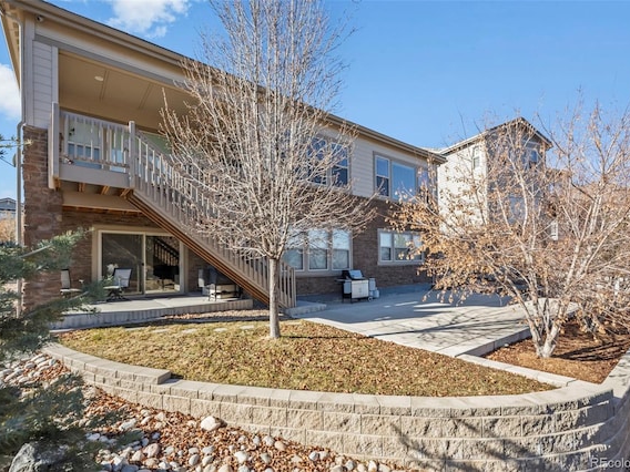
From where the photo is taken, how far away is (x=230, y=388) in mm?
3786

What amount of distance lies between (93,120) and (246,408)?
694 centimetres

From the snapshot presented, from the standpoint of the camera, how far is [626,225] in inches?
214

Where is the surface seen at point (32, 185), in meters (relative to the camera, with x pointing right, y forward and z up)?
(-5.71, 6.78, 1.02)

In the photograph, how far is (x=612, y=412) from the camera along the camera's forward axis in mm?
3770

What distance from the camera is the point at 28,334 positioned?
2.12 m

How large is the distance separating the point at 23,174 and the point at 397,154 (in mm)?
12290

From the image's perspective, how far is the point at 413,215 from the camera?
6.45m

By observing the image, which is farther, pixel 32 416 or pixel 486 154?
pixel 486 154

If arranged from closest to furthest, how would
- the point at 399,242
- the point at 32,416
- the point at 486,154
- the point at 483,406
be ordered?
the point at 32,416, the point at 483,406, the point at 486,154, the point at 399,242

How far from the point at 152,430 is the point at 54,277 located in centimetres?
519

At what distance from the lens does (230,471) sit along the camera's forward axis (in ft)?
9.97

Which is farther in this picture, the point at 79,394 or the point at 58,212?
the point at 58,212

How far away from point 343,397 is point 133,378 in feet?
8.37

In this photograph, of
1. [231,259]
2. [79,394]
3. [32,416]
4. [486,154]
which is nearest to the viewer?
[32,416]

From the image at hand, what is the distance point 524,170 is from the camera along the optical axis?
20.0 ft

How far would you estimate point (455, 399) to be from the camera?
3.54 meters

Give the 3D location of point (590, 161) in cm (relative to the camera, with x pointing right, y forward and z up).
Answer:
(430, 544, 117)

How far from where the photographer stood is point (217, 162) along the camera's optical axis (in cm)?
567

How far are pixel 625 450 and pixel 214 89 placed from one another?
8.04 m

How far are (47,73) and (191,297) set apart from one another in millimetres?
6249

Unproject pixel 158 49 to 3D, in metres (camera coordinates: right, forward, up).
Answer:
(-3.75, 8.08, 4.46)

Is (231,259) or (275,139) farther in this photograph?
(231,259)
